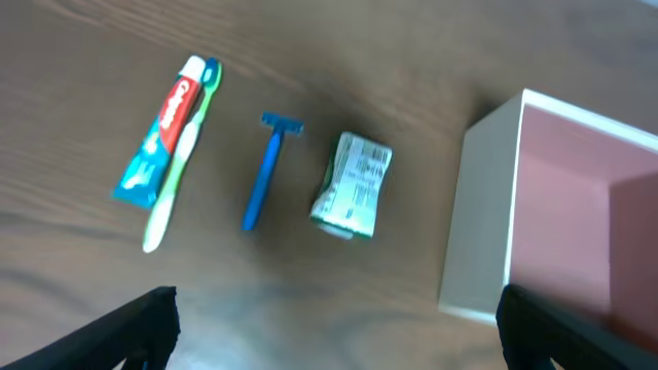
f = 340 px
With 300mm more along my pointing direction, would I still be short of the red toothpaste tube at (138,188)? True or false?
false
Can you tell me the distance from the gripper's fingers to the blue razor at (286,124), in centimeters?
It's 25.8cm.
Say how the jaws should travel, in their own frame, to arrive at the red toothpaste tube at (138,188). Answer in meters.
Go 0.164m left, 0.055m down and 0.182m forward.
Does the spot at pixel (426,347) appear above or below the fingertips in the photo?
In the photo, the spot at pixel (426,347) is below the fingertips.
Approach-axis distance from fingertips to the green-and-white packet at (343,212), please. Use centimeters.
Around 17.8cm to go.
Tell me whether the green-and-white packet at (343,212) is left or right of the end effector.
My answer: right.
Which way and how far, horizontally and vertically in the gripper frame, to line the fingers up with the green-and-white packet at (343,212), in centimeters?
You'd move 1.2cm right and 7.5cm down.
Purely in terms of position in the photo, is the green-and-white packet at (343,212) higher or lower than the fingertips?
In the photo, the green-and-white packet at (343,212) appears higher than the fingertips.
